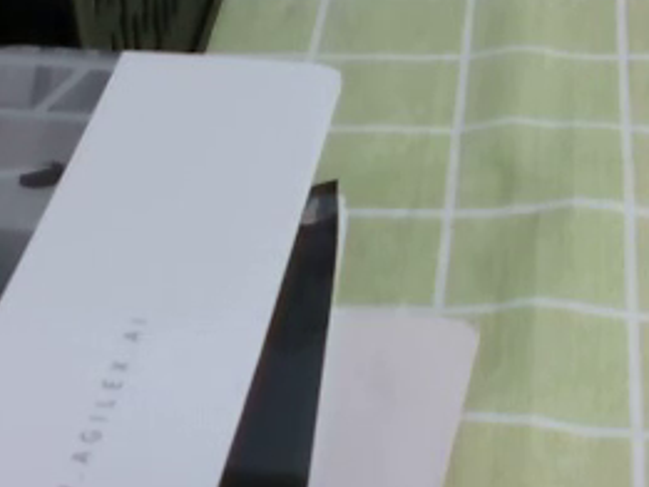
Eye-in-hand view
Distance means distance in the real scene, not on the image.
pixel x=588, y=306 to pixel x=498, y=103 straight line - 3.9 in.
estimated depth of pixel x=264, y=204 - 9.8 in.
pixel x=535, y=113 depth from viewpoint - 19.1 in.
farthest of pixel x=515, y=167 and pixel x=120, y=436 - Pixel x=515, y=167.
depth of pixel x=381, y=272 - 17.0 in.
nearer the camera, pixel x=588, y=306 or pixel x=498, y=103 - Pixel x=588, y=306.
